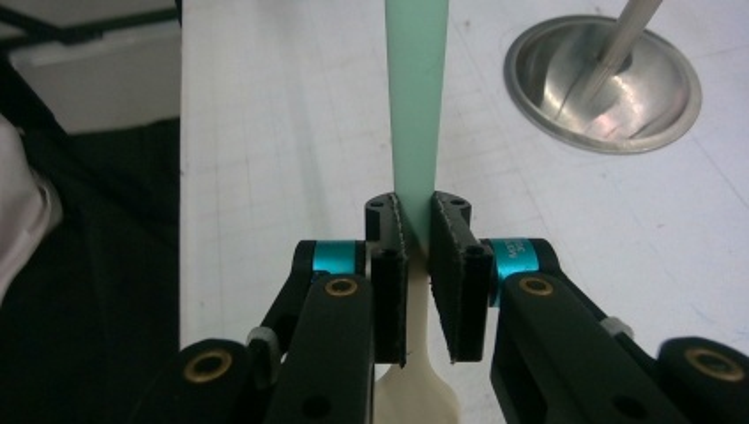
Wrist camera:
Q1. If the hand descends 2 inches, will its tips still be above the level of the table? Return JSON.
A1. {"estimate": true}

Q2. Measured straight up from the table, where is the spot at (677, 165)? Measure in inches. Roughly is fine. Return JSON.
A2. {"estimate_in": 0}

